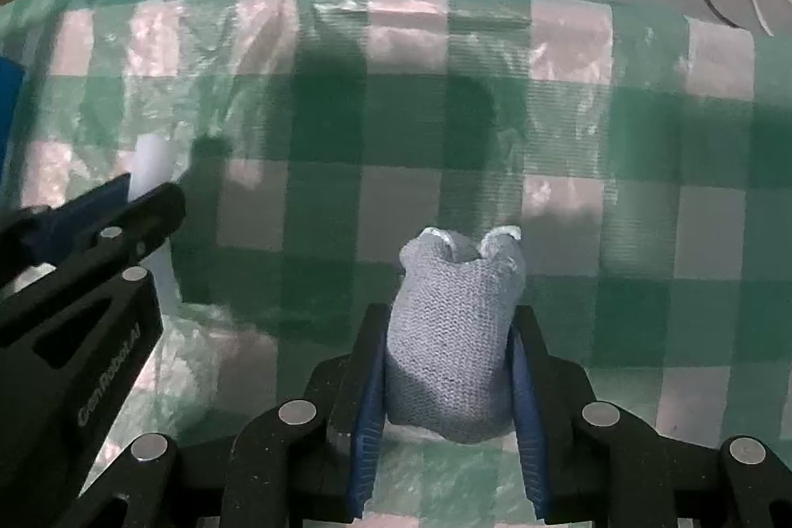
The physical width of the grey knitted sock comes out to 2.5 cm.
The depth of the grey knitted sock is 10.2 cm.
